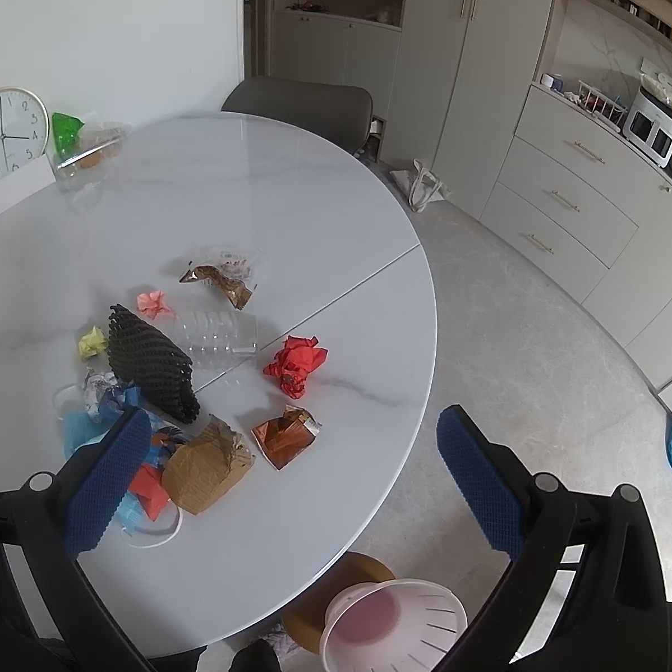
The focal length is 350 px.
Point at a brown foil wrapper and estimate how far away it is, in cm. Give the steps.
Pixel: (285, 436)
Edges: (262, 452), (310, 414)
Span in pixels = sqrt((310 - 262)**2 + (452 - 414)**2) = 61 px
Actual span ~ 6.5 cm
Distance from the camera = focal length * actual span / span in pixels = 350 * 6.5 / 61 = 37.3 cm
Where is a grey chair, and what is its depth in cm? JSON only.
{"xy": [299, 102], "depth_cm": 88.3}
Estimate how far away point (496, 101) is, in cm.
127.8
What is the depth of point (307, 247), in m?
0.53
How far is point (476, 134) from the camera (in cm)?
148.5
